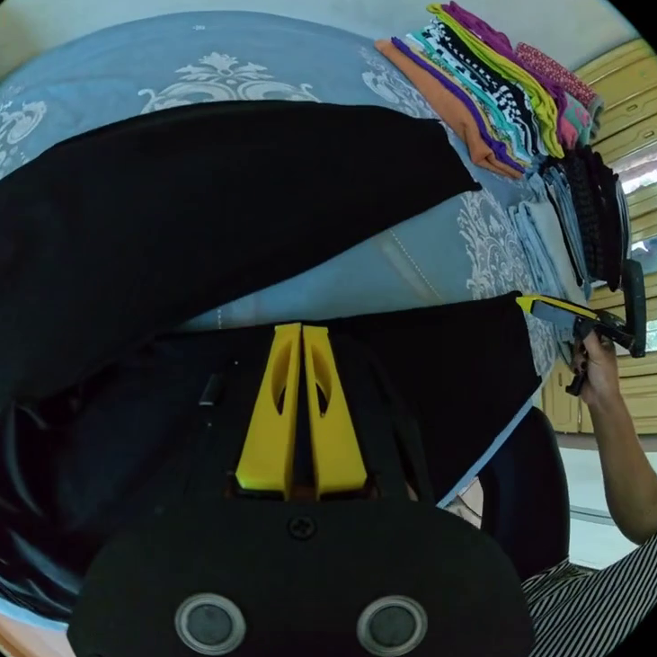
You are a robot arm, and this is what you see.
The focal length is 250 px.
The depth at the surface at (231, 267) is 29.0 centimetres.
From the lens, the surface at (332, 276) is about 36.4 centimetres away.
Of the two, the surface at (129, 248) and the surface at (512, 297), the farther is the surface at (512, 297).
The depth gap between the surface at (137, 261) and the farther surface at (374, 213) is 17.8 centimetres.
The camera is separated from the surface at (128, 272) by 23.1 centimetres.
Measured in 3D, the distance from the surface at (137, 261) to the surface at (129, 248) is 2.1 centimetres.
